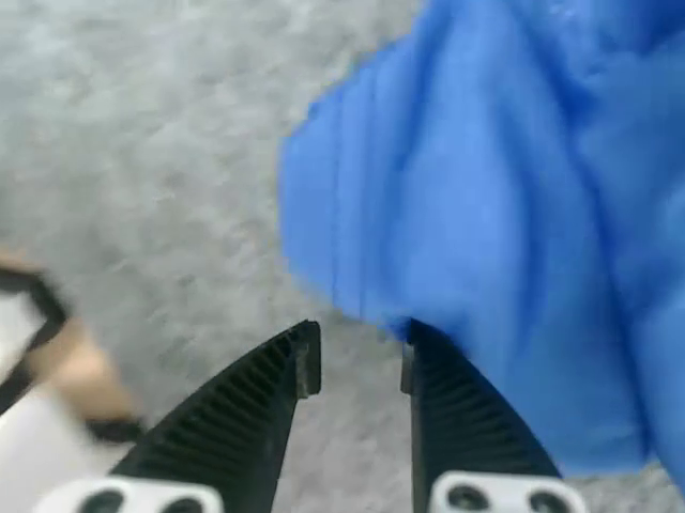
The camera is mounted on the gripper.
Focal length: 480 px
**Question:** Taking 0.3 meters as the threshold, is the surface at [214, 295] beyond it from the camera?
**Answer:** Nope

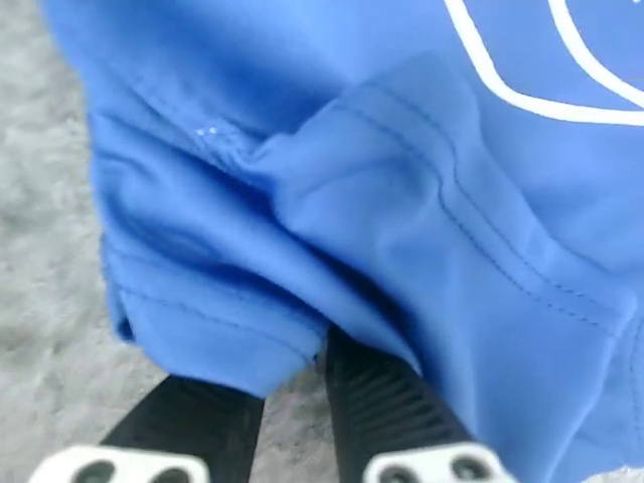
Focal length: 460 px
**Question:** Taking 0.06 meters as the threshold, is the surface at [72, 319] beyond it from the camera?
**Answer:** Yep

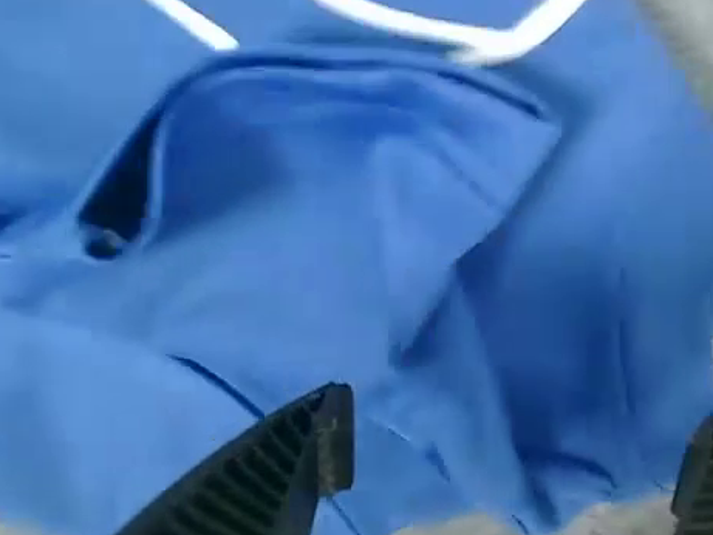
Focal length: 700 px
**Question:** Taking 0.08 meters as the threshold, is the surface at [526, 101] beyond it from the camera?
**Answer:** Yep

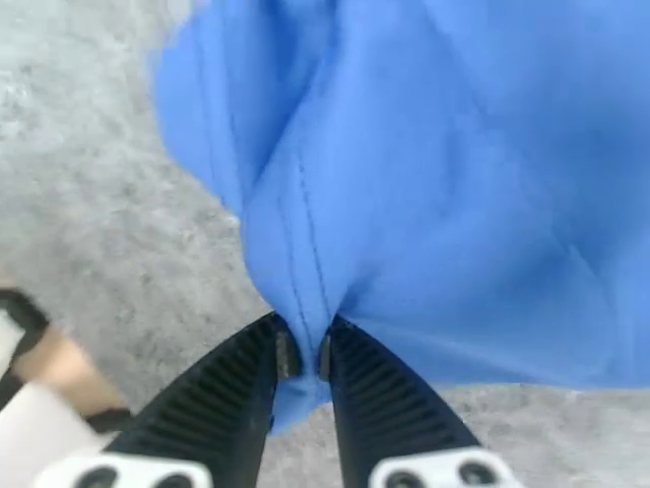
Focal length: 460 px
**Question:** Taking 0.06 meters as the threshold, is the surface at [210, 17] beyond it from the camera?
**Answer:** Yep

